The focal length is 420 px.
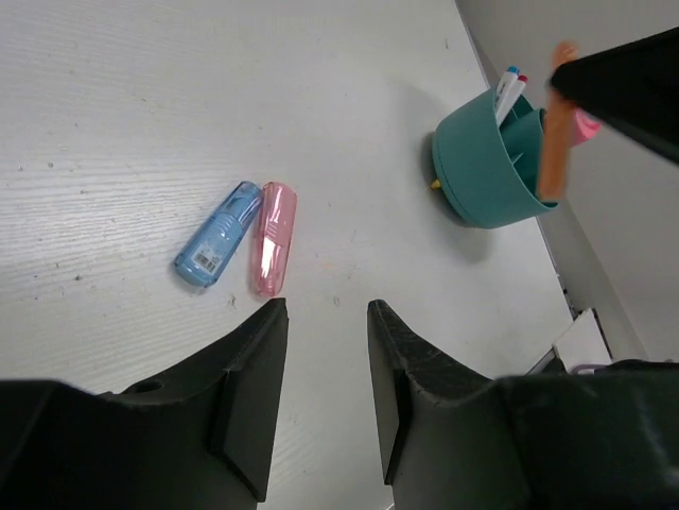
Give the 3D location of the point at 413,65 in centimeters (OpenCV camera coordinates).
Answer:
(9.0, -24.9, 52.5)

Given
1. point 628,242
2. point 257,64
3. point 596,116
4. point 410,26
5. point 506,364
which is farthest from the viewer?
point 628,242

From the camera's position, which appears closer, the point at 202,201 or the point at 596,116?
the point at 596,116

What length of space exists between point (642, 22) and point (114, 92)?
72.6 centimetres

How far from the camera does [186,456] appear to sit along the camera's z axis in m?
0.058

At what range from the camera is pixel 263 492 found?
0.106 m

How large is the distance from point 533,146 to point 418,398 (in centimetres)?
42.9

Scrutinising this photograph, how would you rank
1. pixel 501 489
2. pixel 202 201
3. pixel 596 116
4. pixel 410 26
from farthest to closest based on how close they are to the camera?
pixel 410 26 > pixel 202 201 > pixel 596 116 > pixel 501 489

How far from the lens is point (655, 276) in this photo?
25.54 inches

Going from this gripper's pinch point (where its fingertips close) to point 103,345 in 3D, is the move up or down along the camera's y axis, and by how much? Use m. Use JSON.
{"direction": "down", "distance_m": 0.027}

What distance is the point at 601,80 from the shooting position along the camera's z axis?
0.203m

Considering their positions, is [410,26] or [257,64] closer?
[257,64]

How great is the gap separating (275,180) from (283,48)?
5.40 inches

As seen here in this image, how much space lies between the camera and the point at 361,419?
1.025ft

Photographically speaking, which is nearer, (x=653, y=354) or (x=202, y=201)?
(x=202, y=201)

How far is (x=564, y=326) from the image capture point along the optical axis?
620 millimetres

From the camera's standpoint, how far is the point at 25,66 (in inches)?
8.84

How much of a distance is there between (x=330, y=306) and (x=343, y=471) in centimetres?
11.7

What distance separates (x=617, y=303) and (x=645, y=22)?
0.427 meters

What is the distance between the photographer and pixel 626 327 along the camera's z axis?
682 millimetres

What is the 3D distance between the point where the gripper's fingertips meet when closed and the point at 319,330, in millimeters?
164

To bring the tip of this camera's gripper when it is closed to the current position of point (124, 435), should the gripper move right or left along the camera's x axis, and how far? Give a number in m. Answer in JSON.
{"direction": "left", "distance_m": 0.018}

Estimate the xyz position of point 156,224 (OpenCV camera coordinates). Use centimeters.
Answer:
(-11.2, -2.2, 24.9)

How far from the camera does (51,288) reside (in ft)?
0.670

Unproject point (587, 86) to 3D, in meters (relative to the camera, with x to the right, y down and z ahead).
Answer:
(0.123, -0.088, 0.207)

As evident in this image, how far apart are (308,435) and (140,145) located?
0.708 ft

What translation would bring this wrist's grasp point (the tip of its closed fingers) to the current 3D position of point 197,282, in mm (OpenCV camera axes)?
(-81, -4, 98)
